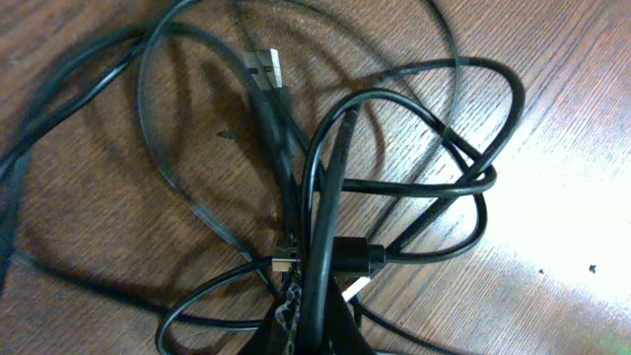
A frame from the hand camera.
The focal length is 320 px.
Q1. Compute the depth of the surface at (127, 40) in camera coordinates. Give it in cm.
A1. 10.8 centimetres

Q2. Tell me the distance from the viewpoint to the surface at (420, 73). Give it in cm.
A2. 14.9 centimetres

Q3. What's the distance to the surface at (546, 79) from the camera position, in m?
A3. 0.178 metres

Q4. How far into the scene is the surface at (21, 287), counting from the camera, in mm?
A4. 102 millimetres

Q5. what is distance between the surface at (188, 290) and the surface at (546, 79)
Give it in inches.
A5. 8.3 inches

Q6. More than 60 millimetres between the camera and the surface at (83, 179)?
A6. Yes

